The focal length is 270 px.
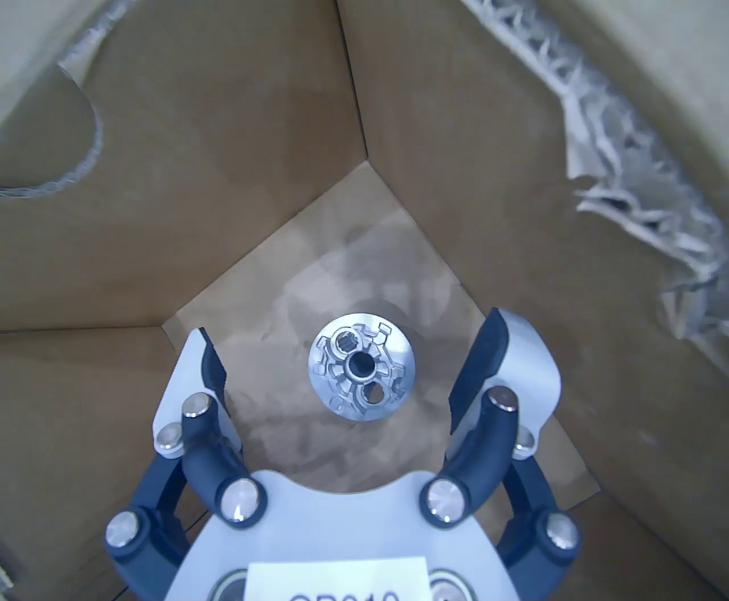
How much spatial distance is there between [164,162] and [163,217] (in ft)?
0.117

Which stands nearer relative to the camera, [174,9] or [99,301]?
[174,9]

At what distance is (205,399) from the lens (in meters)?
0.080

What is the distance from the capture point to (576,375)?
0.118 metres

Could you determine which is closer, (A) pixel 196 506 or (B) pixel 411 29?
(B) pixel 411 29

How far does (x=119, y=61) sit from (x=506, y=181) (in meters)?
0.121

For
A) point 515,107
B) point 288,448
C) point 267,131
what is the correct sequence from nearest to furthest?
1. point 515,107
2. point 267,131
3. point 288,448

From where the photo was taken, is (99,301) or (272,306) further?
(272,306)

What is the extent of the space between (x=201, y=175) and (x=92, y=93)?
5.5cm

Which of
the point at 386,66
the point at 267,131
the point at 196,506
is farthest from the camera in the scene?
the point at 196,506

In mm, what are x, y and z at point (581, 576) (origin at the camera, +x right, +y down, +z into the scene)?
(128, 160, 141)

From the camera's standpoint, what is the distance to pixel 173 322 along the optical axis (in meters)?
0.225

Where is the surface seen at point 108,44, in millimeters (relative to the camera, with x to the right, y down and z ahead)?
(-71, -73, 68)

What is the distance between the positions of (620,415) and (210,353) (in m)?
0.159

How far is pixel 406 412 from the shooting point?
0.197m

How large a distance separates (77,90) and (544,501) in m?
0.178

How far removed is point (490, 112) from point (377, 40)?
0.182 feet

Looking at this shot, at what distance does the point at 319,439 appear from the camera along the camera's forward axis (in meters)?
0.206

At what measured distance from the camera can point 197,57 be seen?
0.084m

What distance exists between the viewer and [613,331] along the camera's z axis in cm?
7.7

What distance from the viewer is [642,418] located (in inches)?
3.52

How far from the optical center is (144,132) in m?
0.096

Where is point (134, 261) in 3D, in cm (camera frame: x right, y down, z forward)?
(-12.6, -2.1, 15.1)
